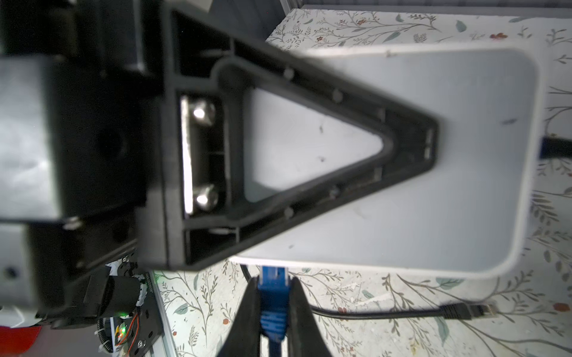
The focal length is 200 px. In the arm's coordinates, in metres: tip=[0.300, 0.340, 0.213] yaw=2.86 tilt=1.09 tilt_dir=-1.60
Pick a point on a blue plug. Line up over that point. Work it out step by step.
Blue plug: pixel (272, 297)
Going straight down, the gripper lands at: (273, 288)
Error right in the image: about 0.008 m
Error up in the image: about -0.004 m
Image right, in the arm's axes = (cos(yaw), sin(yaw)) = (cos(2.86), sin(2.86)) = (-0.961, 0.278)
Image up, in the arm's axes = (-sin(yaw), cos(yaw)) = (-0.278, -0.961)
Move = error right * image right + error up * image up = 0.008 * (-0.961, 0.278) + (-0.004) * (-0.278, -0.961) = (-0.007, 0.006) m
Target = tip + move = (0.300, 0.340) + (-0.007, 0.006) = (0.293, 0.346) m
Length of the move = sqrt((-0.007)^2 + 0.006^2) = 0.009 m
Lined up before moving (within 0.02 m)? 0.009 < 0.02, so yes
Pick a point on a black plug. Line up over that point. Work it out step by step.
Black plug: pixel (464, 310)
Going straight down, the gripper lands at: (273, 288)
Error right in the image: about 0.116 m
Error up in the image: about -0.010 m
Image right, in the arm's axes = (cos(yaw), sin(yaw)) = (cos(2.86), sin(2.86)) = (-0.961, 0.278)
Image up, in the arm's axes = (-sin(yaw), cos(yaw)) = (-0.278, -0.961)
Move = error right * image right + error up * image up = 0.116 * (-0.961, 0.278) + (-0.010) * (-0.278, -0.961) = (-0.109, 0.042) m
Target = tip + move = (0.300, 0.340) + (-0.109, 0.042) = (0.191, 0.382) m
Length of the move = sqrt((-0.109)^2 + 0.042^2) = 0.117 m
Lined up before moving (within 0.02 m)? 0.117 >= 0.02, so no
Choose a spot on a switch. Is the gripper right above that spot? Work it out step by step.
Switch: pixel (433, 201)
Going straight down, the gripper lands at: (273, 288)
Error right in the image: about 0.068 m
Error up in the image: about 0.020 m
Image right, in the arm's axes = (cos(yaw), sin(yaw)) = (cos(2.86), sin(2.86)) = (-0.961, 0.278)
Image up, in the arm's axes = (-sin(yaw), cos(yaw)) = (-0.278, -0.961)
Move = error right * image right + error up * image up = 0.068 * (-0.961, 0.278) + 0.020 * (-0.278, -0.961) = (-0.071, 0.000) m
Target = tip + move = (0.300, 0.340) + (-0.071, 0.000) = (0.229, 0.340) m
Length of the move = sqrt((-0.071)^2 + 0.000^2) = 0.071 m
Lined up (within 0.02 m)? 0.071 >= 0.02, so no
